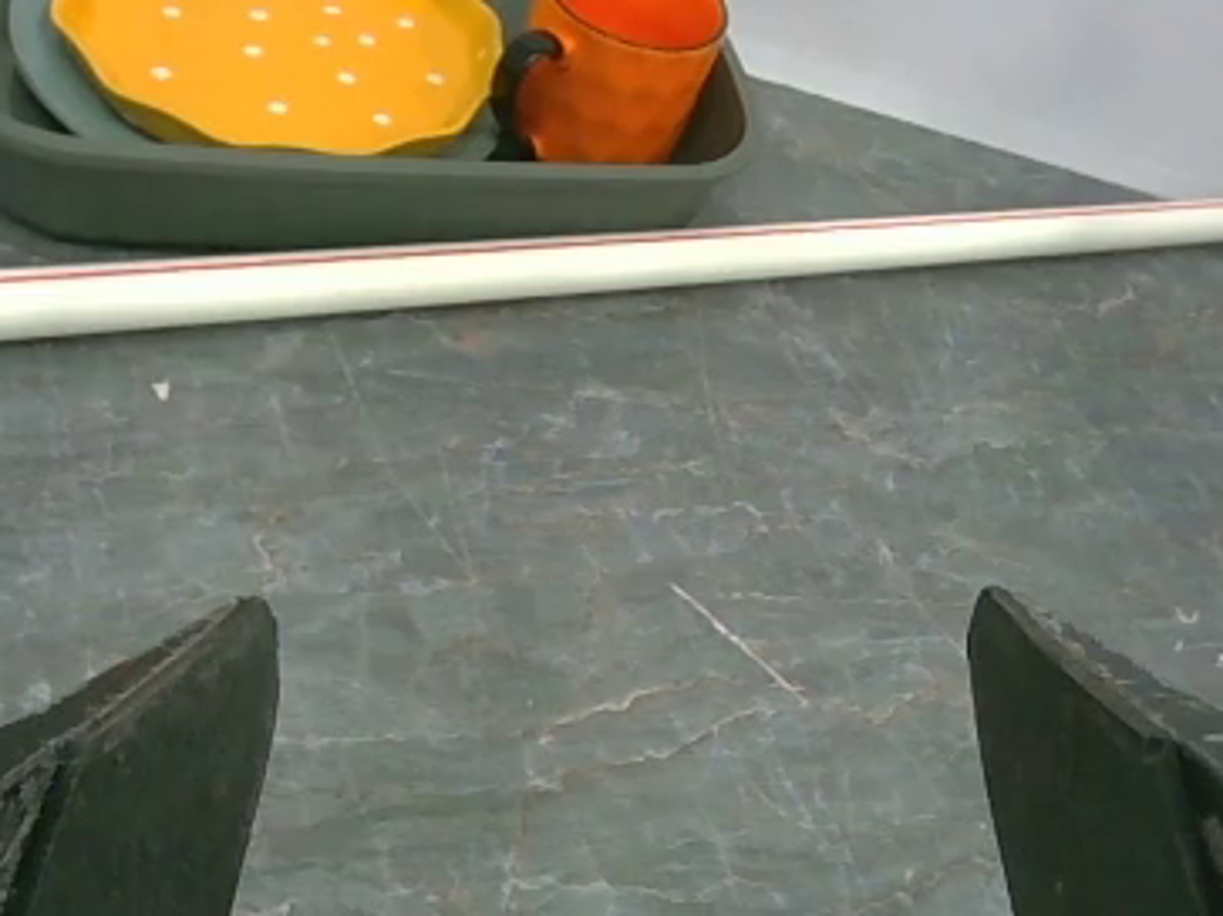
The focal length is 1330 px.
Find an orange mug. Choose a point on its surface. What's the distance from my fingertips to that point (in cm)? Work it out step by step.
Where the fingertips would meet: at (620, 629), depth ≈ 14.9 cm
Orange mug: at (598, 85), depth ≈ 58.5 cm
Ahead = object depth − fingertip depth = 58.5 − 14.9 = 43.6 cm
Right of the fingertips ≈ -1.5 cm
Down from the fingertips ≈ -18.6 cm
Straight-line distance = √(ahead² + right² + down²) = √(43.6² + (-1.5)² + (-18.6)²) = 47.4 cm
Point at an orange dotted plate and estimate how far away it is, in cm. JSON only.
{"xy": [230, 21], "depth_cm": 59.1}
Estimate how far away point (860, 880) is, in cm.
44.5
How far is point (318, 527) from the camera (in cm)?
46.8
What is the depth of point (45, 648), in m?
0.408
